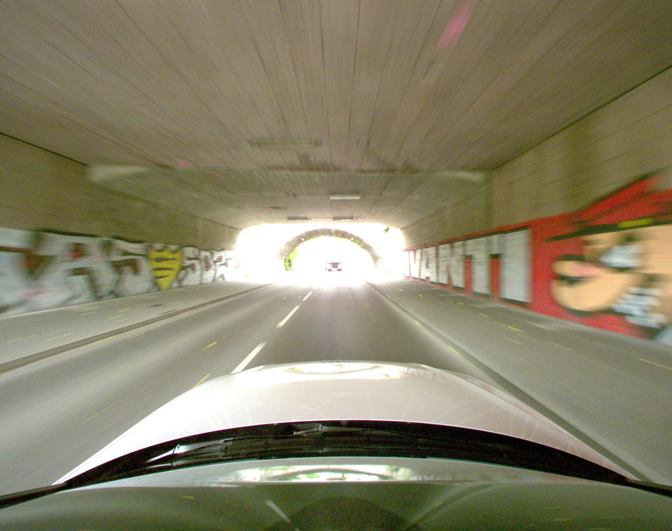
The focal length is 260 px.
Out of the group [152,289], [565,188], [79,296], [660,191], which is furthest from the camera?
[152,289]

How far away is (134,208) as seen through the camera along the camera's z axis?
10812 mm

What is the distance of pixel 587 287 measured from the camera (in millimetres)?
5781

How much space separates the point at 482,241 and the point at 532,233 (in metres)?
2.70

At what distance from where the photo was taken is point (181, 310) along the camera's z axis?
8344mm

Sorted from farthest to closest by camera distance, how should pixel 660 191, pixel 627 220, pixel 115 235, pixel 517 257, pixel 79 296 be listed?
pixel 115 235 > pixel 79 296 > pixel 517 257 > pixel 627 220 > pixel 660 191

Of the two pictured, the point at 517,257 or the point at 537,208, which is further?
the point at 517,257

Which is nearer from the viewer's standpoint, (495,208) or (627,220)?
(627,220)

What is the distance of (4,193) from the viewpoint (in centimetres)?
662

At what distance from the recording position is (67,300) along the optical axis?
822 centimetres

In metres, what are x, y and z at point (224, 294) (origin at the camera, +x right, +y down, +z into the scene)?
(-5.17, 1.32, 12.12)

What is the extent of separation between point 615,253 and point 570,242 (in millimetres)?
994

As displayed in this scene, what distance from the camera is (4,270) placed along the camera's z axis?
667 cm

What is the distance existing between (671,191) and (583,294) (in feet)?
7.93

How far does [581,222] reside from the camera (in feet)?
19.2

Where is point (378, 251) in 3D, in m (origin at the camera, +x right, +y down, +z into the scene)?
(5.26, -1.67, 32.15)

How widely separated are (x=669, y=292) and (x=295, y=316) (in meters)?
7.42

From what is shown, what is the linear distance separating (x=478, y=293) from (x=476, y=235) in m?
2.27

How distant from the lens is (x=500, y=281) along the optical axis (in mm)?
8880

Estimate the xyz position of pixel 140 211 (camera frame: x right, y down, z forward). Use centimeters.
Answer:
(-835, -228, 1115)

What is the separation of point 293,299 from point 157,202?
25.5 ft

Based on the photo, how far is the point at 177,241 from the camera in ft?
44.9

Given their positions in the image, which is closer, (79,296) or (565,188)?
(565,188)
